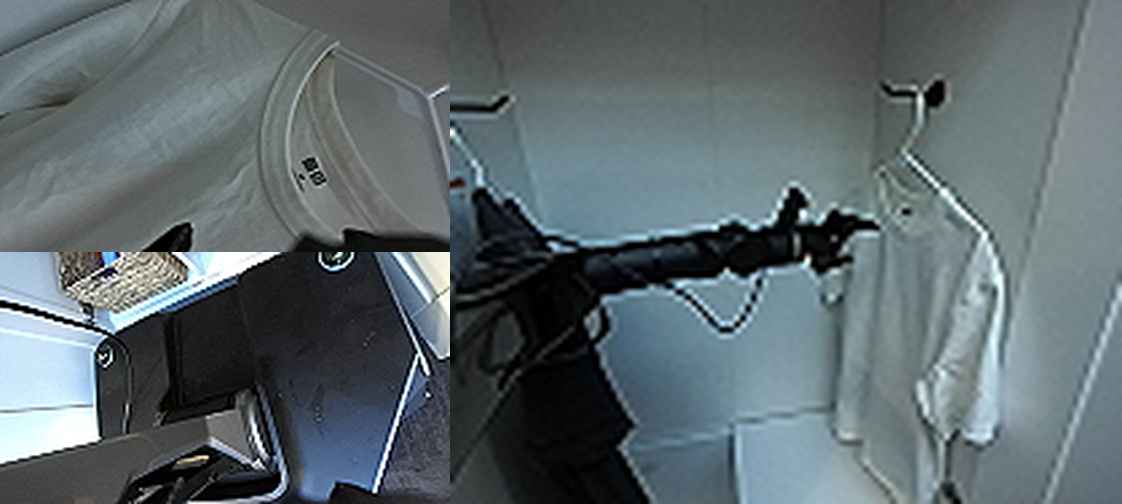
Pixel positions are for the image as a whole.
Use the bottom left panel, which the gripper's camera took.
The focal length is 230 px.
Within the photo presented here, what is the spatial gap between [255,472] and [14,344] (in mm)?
608

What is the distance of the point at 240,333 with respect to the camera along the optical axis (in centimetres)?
48.2

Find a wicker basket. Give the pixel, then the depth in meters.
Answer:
[119, 277], 0.628 meters

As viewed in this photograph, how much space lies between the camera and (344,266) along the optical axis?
38.4cm

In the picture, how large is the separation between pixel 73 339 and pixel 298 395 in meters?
0.638

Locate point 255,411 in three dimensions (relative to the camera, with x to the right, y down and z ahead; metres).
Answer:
(0.055, 0.046, 0.345)

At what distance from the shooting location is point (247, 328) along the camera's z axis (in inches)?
17.43

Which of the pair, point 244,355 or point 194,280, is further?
point 194,280

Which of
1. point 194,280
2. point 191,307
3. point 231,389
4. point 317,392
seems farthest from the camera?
point 194,280

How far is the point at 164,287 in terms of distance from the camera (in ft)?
2.376

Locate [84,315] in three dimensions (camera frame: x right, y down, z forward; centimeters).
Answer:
(-41.6, -20.2, 72.2)

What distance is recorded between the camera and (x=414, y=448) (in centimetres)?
56.2

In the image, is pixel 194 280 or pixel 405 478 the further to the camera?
pixel 194 280

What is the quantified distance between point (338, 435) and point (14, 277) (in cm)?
79.0

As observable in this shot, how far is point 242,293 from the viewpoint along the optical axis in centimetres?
46.1

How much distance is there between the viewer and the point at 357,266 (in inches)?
14.82

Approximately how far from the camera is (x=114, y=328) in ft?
2.699

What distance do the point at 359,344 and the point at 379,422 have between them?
0.119 m
